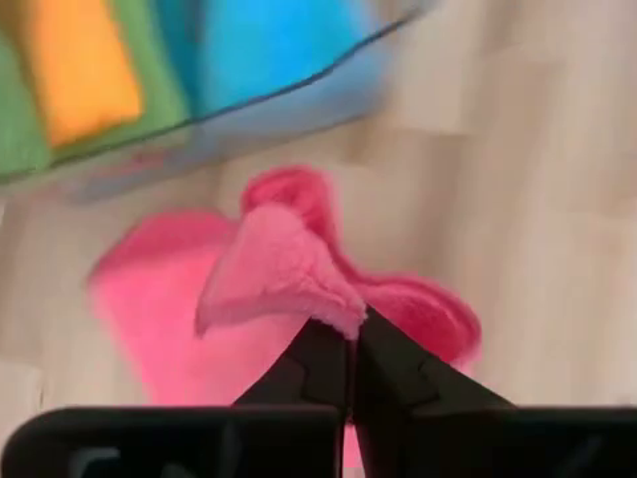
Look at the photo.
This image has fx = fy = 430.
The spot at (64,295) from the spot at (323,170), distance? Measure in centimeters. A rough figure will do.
18 centimetres

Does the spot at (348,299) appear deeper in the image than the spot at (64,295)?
No

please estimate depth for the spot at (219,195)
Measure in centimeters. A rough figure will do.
26 centimetres

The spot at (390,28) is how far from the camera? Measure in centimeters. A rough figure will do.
25 centimetres

